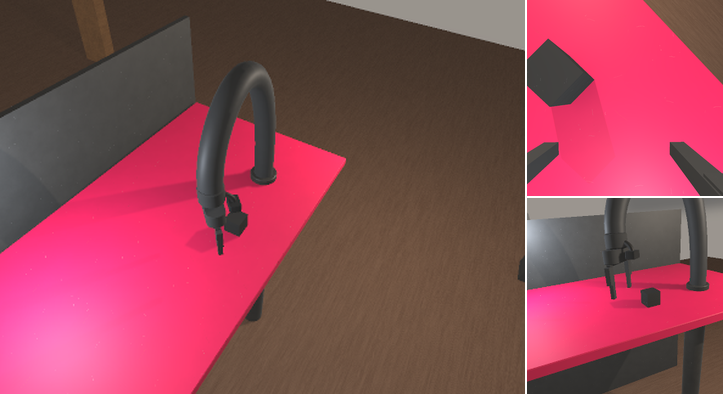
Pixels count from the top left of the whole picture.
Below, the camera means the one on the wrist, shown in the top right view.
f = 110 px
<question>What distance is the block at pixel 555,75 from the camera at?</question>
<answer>12.1 cm</answer>
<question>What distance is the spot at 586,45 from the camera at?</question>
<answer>17.3 cm</answer>
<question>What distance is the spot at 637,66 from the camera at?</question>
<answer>17.6 cm</answer>
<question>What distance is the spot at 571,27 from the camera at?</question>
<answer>17.2 cm</answer>
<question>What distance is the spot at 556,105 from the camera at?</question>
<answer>13.2 cm</answer>
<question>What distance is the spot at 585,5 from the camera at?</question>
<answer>17.2 cm</answer>
